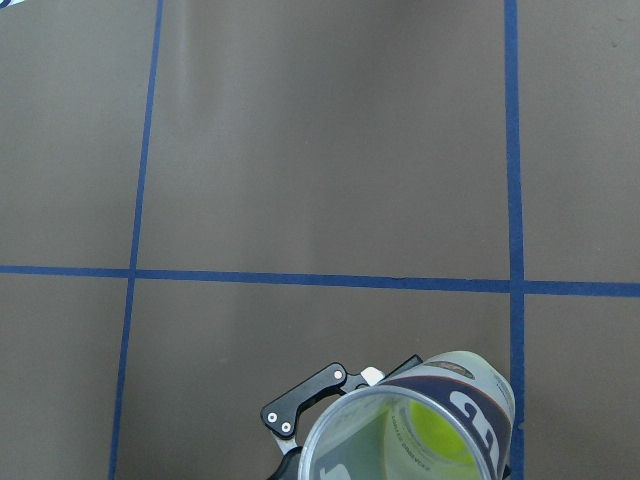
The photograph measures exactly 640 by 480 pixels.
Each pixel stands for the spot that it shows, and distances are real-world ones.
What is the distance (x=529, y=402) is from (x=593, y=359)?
0.181 feet

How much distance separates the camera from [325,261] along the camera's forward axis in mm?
428

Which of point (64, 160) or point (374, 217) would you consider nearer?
point (374, 217)

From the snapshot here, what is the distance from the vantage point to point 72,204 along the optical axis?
0.582 metres

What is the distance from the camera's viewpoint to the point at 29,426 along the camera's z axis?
55.8cm

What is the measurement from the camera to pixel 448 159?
0.394 metres

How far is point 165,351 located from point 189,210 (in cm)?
15.3

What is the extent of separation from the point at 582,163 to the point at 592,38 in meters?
0.101

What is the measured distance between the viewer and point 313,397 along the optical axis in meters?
0.273

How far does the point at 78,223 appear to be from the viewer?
1.880 ft

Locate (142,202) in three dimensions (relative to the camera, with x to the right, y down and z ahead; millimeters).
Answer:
(-206, -41, 534)

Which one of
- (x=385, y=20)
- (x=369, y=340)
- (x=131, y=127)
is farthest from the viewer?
(x=131, y=127)

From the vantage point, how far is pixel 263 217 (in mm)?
463

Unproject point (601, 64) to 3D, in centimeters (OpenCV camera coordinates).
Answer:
(21.7, -13.4, 35.5)

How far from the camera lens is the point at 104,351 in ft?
1.725

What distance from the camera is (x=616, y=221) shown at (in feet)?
1.105

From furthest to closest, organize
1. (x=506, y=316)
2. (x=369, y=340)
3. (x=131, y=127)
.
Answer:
(x=131, y=127), (x=369, y=340), (x=506, y=316)

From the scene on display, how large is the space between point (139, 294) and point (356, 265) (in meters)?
0.258

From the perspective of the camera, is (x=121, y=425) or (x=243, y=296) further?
(x=121, y=425)

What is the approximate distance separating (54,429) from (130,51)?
18.37 inches

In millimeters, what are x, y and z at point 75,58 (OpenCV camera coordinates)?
(-329, -242, 619)

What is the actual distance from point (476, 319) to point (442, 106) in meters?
0.184

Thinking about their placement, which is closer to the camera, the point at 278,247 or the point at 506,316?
the point at 506,316
